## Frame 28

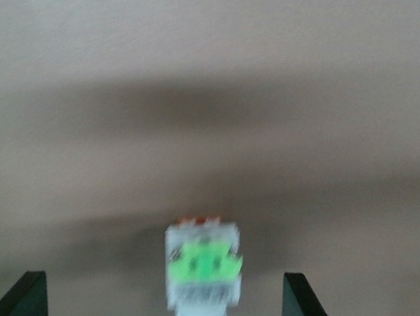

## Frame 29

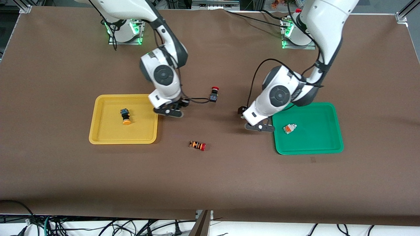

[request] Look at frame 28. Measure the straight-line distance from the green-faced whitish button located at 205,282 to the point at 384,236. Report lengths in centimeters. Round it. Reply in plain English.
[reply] Taking depth into account, the green-faced whitish button located at 205,282 and the point at 384,236 are 11cm apart.
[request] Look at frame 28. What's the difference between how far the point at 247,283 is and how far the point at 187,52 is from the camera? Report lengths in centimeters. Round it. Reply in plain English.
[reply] Seen from the camera, the point at 247,283 lies further off than the point at 187,52 by about 5cm.
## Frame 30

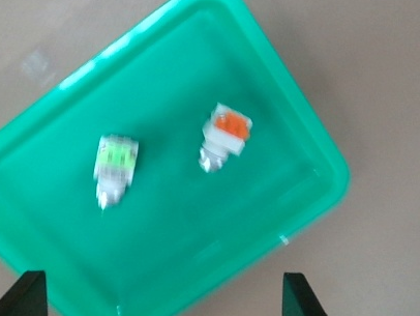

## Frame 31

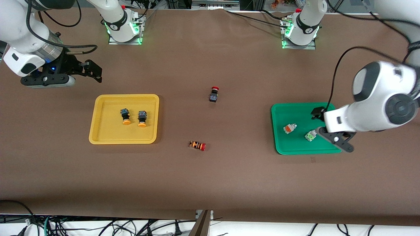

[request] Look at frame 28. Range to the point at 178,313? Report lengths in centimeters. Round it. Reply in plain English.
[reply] From the lens, the point at 178,313 is about 22cm away.
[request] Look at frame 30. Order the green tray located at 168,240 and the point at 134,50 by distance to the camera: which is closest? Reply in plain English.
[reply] Comparing the green tray located at 168,240 with the point at 134,50, the nearer to the camera is the point at 134,50.
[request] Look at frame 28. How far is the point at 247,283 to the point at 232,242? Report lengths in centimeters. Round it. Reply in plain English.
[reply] The distance of the point at 247,283 from the point at 232,242 is about 5cm.
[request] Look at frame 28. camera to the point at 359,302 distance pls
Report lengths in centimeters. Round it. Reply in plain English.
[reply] From the lens, the point at 359,302 is about 26cm away.
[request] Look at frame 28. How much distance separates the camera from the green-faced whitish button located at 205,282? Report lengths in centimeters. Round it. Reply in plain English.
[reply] The green-faced whitish button located at 205,282 sits 21cm from the camera.
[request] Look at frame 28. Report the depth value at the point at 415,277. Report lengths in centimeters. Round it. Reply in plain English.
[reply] Relative to the camera, the point at 415,277 sits at a depth of 26cm.
